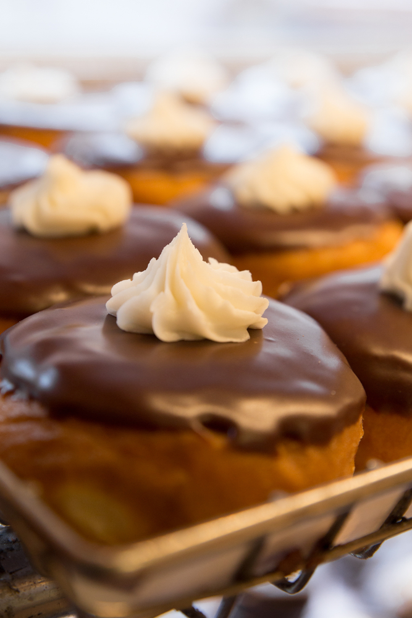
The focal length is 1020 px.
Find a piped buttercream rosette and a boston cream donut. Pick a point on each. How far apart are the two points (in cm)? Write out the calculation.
Piped buttercream rosette: at (189, 298), depth: about 25.8 cm
Boston cream donut: at (292, 219), depth: about 37.3 cm
Offset in the image plane: about 4.7 cm
Depth offset = 37.3 - 25.8 = 11.5 cm
Straight-line distance = sqrt(offset in the image plane^2 + depth offset^2) = sqrt(4.7^2 + 11.5^2) = 12.4 cm
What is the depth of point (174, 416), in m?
0.240
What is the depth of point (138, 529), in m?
0.238
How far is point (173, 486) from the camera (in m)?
0.240
